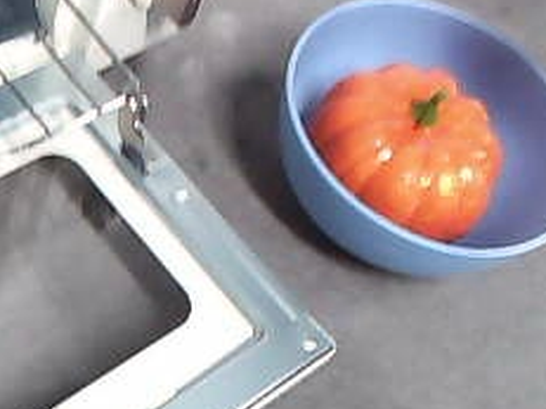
Query: Pick the bigger one in real life: the orange pumpkin or the blue bowl located at <374, 31>.
Result: The blue bowl.
Query: In the image, to move the orange pumpkin to the blue bowl located at <374, 31>, is the direction down or up?
Result: Up.
Query: If the camera stays put, does the blue bowl located at <374, 31> need to go right or left to end up horizontally centred?
Result: Left.
Query: For horizontal centring in the photo, must the orange pumpkin travel left or right?
Result: Left.
